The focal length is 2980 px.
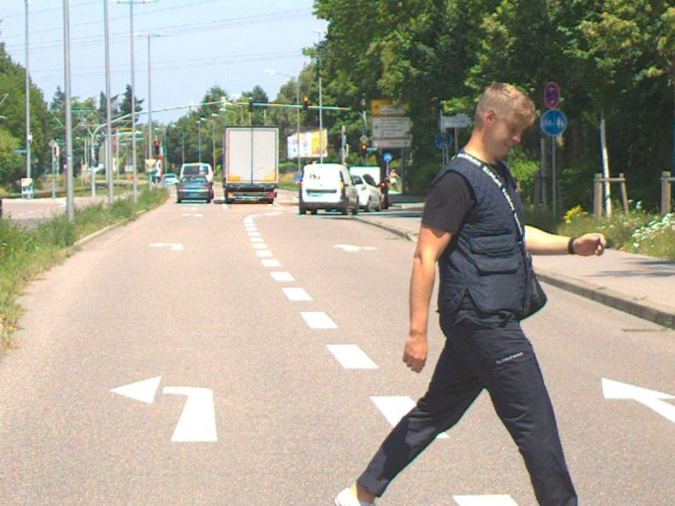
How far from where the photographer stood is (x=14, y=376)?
20981 millimetres

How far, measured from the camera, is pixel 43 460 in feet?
50.1

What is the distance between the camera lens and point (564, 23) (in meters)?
70.4

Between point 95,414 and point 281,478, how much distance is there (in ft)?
12.8

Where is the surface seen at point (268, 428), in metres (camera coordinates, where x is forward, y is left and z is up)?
(17.23, 0.40, -1.01)

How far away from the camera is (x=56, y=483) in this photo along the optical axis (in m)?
14.3

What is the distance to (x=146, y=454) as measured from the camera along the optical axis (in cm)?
1558

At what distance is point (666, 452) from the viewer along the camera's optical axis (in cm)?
1586

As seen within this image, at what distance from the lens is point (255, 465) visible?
595 inches

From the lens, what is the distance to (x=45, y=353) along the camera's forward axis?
23.8 metres

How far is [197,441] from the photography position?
53.4 ft

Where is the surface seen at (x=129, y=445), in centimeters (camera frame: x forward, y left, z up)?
(1613, 113, -104)

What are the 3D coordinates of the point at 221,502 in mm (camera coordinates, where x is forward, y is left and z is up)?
(13313, 515, -1107)
